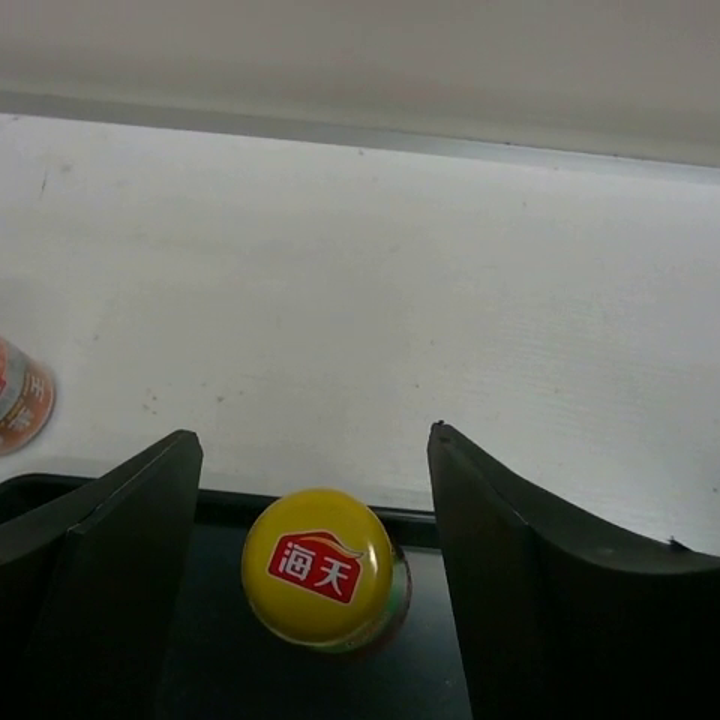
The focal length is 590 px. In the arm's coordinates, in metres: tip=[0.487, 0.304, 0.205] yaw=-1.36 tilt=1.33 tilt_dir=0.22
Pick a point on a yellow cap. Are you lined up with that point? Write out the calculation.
Yellow cap: pixel (318, 567)
Where the gripper would land if it went straight down: (349, 552)
Gap right in the picture ≈ 0.002 m
Gap up in the picture ≈ -0.032 m
Picture right, in the arm's axes = (cos(yaw), sin(yaw)) = (cos(-1.36), sin(-1.36)) = (0.209, -0.978)
Picture up, in the arm's axes = (-sin(yaw), cos(yaw)) = (0.978, 0.209)
Move = gap right × picture right + gap up × picture up = 0.002 × (0.209, -0.978) + (-0.032) × (0.978, 0.209) = (-0.031, -0.009) m
New position = tip + move = (0.487, 0.304) + (-0.031, -0.009) = (0.456, 0.295) m
Length of the move = √((-0.031)² + (-0.009)²) = 0.032 m
Lined up (within 0.02 m)? 0.032 ≥ 0.02, so no
